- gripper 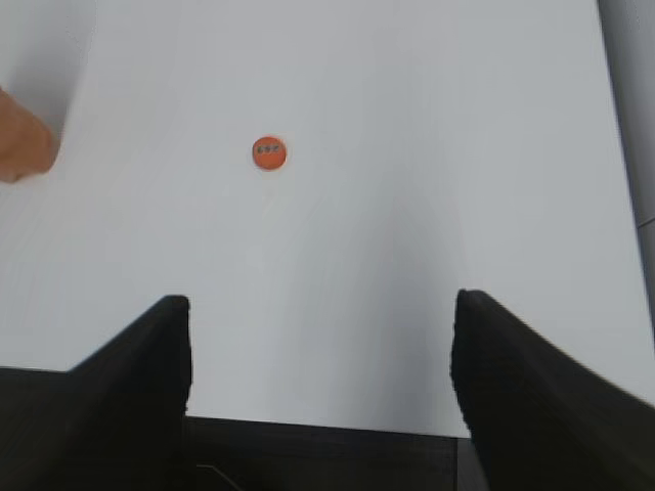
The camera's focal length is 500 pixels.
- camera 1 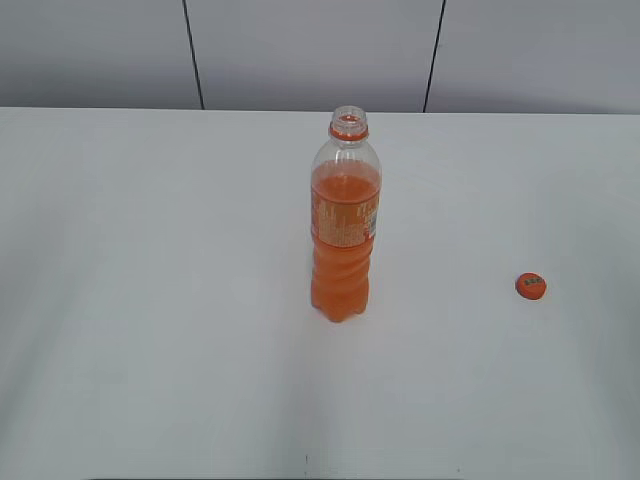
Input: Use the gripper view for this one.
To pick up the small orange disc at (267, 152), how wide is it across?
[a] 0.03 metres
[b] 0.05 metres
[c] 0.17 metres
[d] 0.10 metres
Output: [a] 0.03 metres
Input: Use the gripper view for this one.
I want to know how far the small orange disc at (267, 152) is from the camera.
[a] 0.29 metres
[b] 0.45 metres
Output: [b] 0.45 metres
